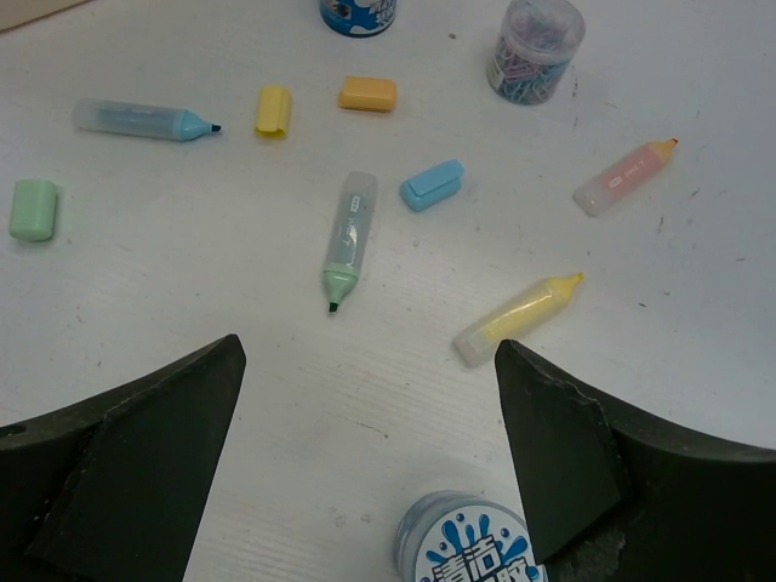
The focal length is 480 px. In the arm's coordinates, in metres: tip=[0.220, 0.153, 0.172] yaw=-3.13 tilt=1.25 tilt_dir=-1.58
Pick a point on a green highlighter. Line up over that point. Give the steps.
Green highlighter: pixel (346, 243)
Going straight down, the gripper lands at: (365, 414)
Error right in the picture: about -0.016 m
Error up in the picture: about 0.110 m
Picture right, in the arm's axes = (cos(yaw), sin(yaw)) = (cos(-3.13), sin(-3.13)) = (-1.000, -0.012)
Picture up, in the arm's axes = (-sin(yaw), cos(yaw)) = (0.012, -1.000)
Move = error right * picture right + error up * picture up = -0.016 * (-1.000, -0.012) + 0.110 * (0.012, -1.000) = (0.017, -0.110) m
Goal = tip + move = (0.220, 0.153) + (0.017, -0.110) = (0.237, 0.043) m
Length of the move = sqrt(0.017^2 + (-0.110)^2) = 0.111 m
Already lined up (within 0.02 m)? 0.111 >= 0.02, so no
